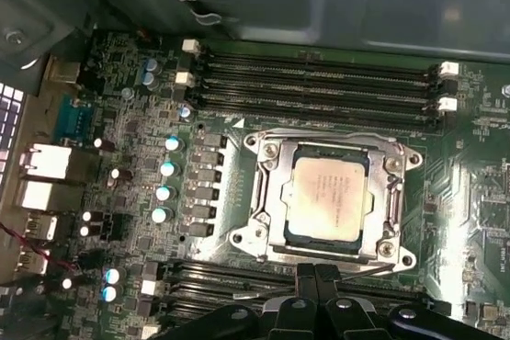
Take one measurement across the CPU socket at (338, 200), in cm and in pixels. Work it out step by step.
True size ≈ 8.3 cm
Edges: (252, 195), (401, 205)
Size in the image = √((401 - 252)² + (205 - 195)²) = 149 px
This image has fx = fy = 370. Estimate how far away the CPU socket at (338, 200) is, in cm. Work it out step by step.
Depth = focal length · true size / size in the image = 370 · 8.3 / 149 = 20.6 cm
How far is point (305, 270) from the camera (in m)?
0.150
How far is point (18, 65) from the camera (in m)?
0.181
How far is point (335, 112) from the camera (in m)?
0.215
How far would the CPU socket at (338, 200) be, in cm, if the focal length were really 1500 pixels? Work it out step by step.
Depth = focal length · true size / size in the image = 1500 · 8.3 / 149 = 83.6 cm
